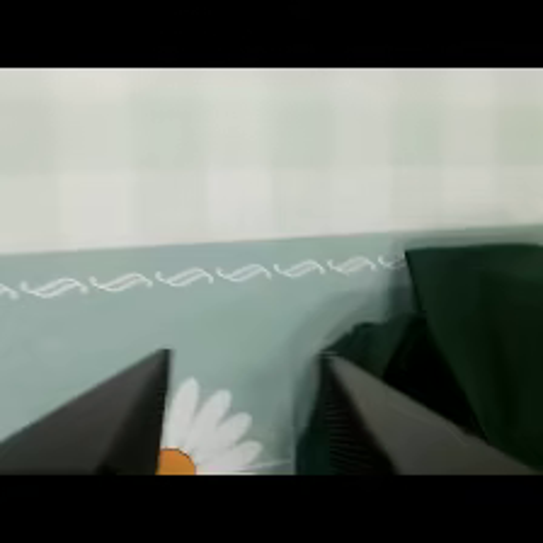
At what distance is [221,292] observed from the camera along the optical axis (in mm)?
333

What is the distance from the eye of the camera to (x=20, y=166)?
0.293 m

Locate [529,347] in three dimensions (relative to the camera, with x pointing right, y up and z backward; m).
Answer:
(0.161, -0.039, -0.340)

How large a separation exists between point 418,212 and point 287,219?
0.090m

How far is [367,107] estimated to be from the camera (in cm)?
35.3

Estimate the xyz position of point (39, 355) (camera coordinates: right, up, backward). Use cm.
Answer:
(-11.1, -3.9, -30.4)

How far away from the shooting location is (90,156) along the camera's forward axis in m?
0.304

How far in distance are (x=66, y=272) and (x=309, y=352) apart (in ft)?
0.488

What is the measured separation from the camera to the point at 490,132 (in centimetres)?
38.4

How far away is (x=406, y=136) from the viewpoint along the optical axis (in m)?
0.364

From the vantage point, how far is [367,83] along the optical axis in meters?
0.352

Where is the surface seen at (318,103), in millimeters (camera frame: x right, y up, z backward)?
(39, 105, -343)

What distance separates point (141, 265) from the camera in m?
0.317

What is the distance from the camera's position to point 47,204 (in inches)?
11.77

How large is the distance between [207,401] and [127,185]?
13.0 cm

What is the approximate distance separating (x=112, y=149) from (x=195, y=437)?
167mm

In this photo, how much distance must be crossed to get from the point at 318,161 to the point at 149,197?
10.3 centimetres

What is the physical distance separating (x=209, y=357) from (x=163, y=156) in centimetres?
11.6
